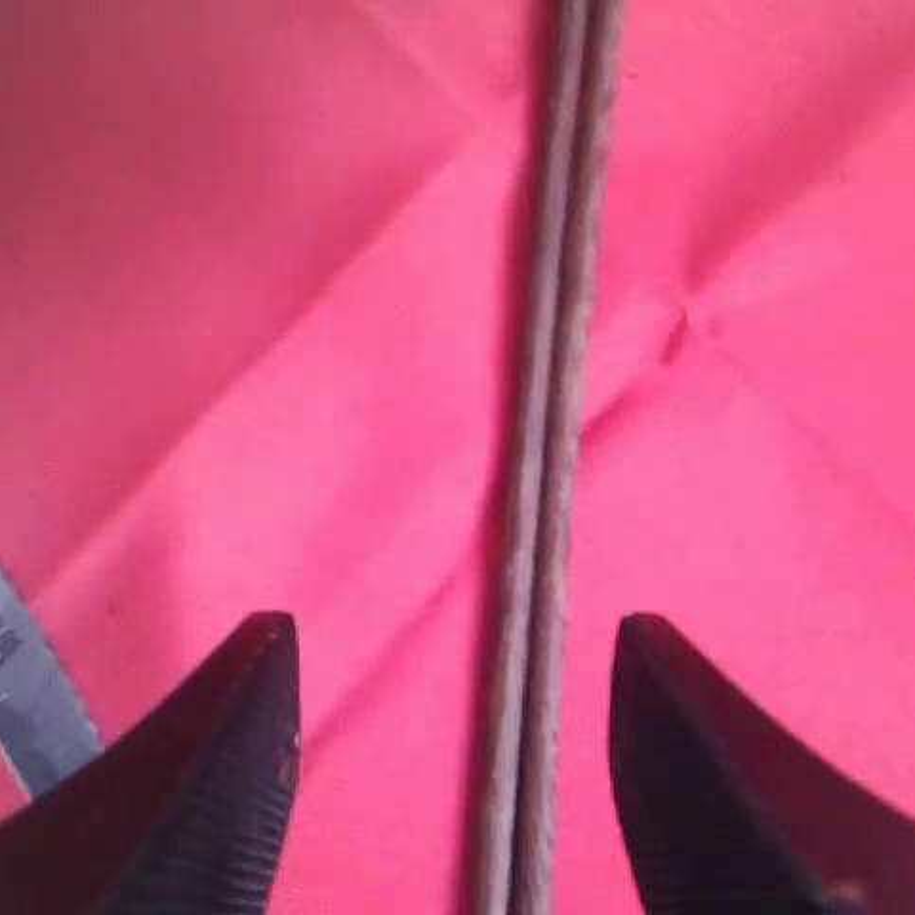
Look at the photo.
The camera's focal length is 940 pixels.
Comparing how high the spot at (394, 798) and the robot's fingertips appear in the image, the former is lower.
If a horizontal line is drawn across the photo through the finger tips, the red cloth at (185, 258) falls above it.
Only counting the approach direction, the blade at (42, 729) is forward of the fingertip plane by 44mm.
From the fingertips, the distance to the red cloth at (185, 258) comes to 88mm.
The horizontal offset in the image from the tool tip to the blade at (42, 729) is 75mm to the left.
